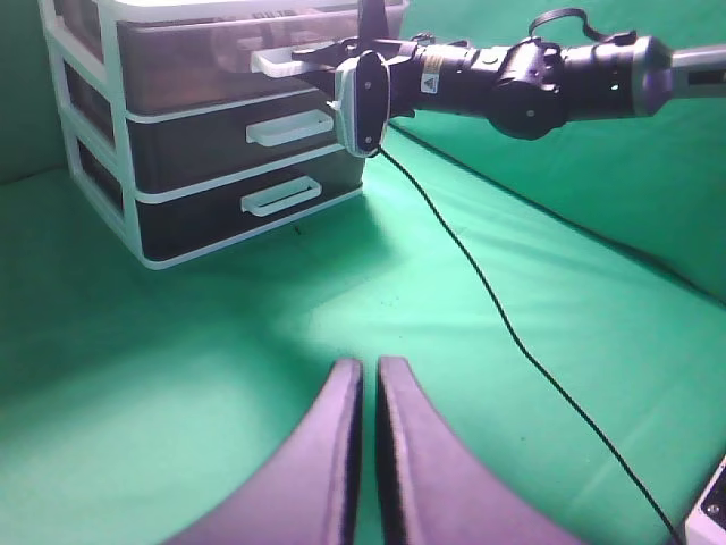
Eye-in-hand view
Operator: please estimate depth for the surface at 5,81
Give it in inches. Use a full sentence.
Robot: The range from the camera to the surface at 5,81 is 25.6 inches.
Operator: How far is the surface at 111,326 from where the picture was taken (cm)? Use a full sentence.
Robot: From where the picture was taken, the surface at 111,326 is about 57.2 centimeters away.
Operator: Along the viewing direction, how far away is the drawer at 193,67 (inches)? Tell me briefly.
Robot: The drawer at 193,67 sits 21.0 inches from the camera.
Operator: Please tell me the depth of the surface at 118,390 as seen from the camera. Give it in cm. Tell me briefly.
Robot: The surface at 118,390 sits 51.8 centimeters from the camera.
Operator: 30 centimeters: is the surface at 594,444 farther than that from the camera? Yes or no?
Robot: yes
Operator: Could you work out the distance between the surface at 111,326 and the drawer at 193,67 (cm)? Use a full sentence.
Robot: The segment joining the surface at 111,326 and the drawer at 193,67 has a length of 27.1 centimeters.
